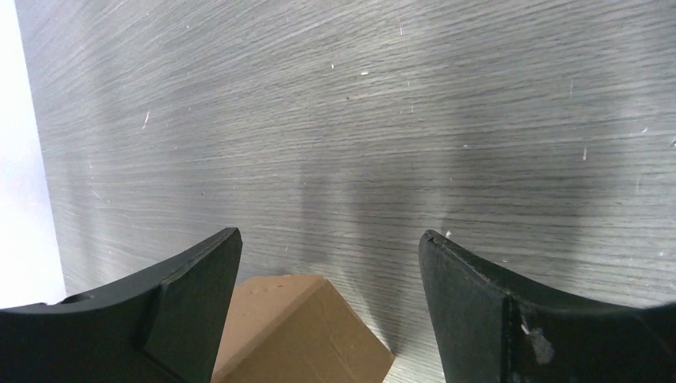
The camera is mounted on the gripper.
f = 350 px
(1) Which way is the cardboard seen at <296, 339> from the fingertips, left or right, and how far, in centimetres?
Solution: Left by 1.4 cm.
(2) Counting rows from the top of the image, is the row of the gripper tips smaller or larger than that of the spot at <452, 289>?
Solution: Smaller.
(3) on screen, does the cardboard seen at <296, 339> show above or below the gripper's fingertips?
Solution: Below.
